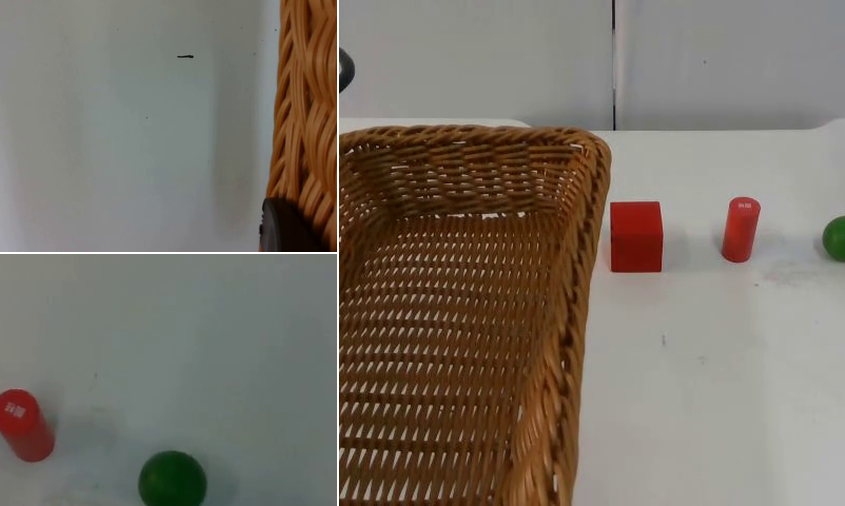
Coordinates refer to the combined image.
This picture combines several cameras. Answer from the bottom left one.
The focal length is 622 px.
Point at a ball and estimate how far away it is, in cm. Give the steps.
Pixel: (172, 484)
Opposite edges: (139, 483), (206, 483)
Span in pixels = 206 - 139 = 67 px
Physical span: about 4.3 cm
Depth = focal length * physical span / span in pixels = 622 * 4.3 / 67 = 39.9 cm
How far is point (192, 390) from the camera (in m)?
0.452
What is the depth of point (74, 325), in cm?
46.4
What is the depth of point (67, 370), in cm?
45.2
